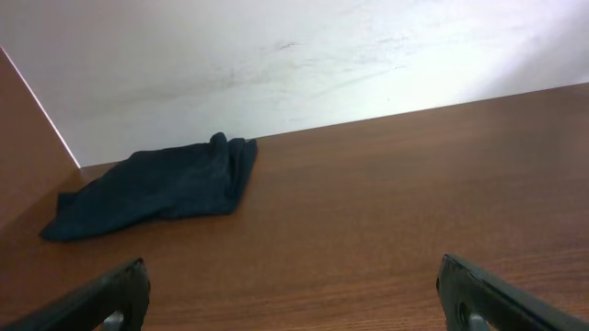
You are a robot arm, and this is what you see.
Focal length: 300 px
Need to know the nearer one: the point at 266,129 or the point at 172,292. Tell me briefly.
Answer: Closer: the point at 172,292
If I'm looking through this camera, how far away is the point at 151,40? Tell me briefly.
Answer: It's about 56.2 centimeters away.
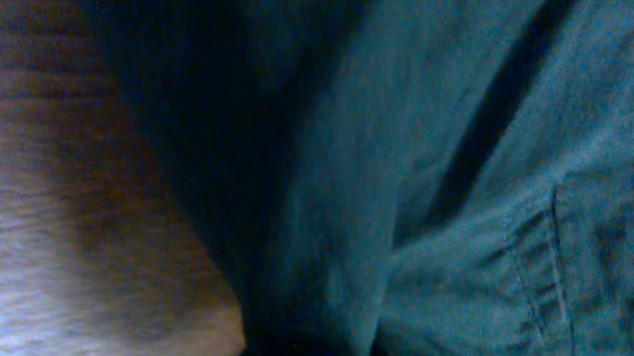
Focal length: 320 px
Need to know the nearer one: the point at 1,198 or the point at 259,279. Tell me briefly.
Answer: Closer: the point at 1,198
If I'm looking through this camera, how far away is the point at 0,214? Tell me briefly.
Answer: It's about 6.8 centimeters away.
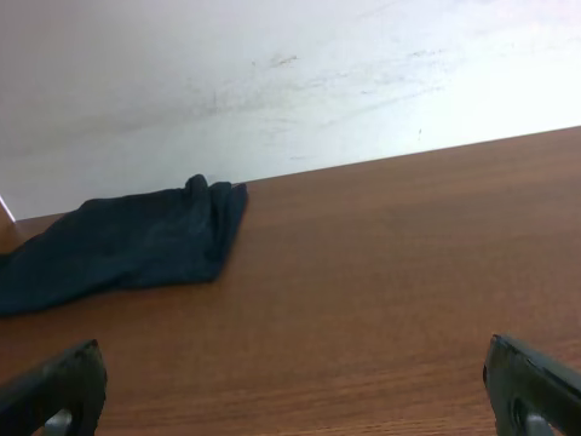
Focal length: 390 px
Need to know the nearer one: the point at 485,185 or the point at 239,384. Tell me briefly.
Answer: Closer: the point at 239,384
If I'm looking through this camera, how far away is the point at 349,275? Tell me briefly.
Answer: It's about 39.1 centimeters away.
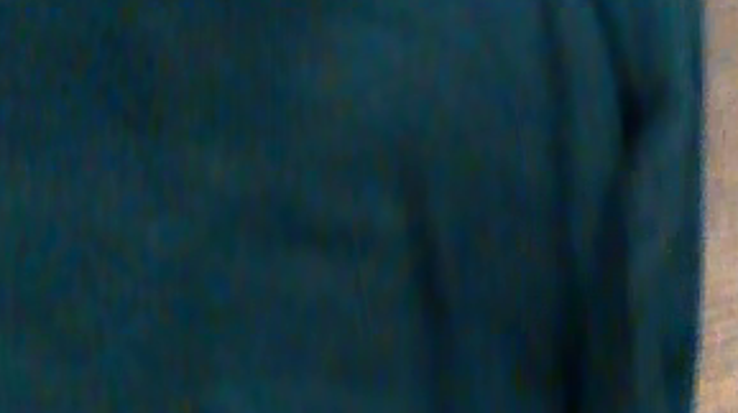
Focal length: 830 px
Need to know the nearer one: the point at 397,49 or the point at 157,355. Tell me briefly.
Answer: Closer: the point at 397,49
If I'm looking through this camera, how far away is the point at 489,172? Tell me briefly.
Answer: It's about 12.2 centimeters away.
